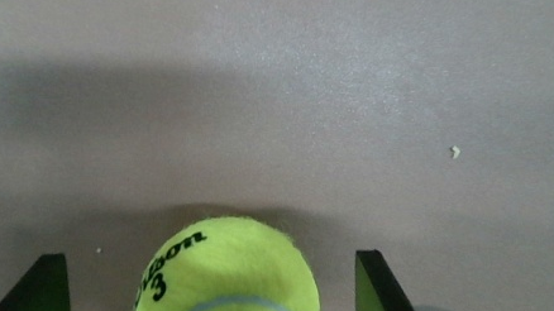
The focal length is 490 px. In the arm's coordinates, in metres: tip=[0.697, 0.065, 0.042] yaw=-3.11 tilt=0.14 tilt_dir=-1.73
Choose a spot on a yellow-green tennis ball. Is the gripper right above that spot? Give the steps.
Yellow-green tennis ball: pixel (229, 301)
Spot straight below the gripper: (212, 263)
Error right in the picture ~ 0.005 m
Error up in the picture ~ -0.009 m
Picture right, in the arm's axes = (cos(yaw), sin(yaw)) = (cos(-3.11), sin(-3.11)) = (-1.000, -0.032)
Picture up, in the arm's axes = (-sin(yaw), cos(yaw)) = (0.032, -1.000)
Move = error right * picture right + error up * picture up = 0.005 * (-1.000, -0.032) + (-0.009) * (0.032, -1.000) = (-0.005, 0.009) m
Target = tip + move = (0.697, 0.065) + (-0.005, 0.009) = (0.692, 0.074) m
Length of the move = sqrt((-0.005)**2 + 0.009**2) = 0.010 m
Lined up (within 0.02 m)? 0.010 < 0.02, so yes
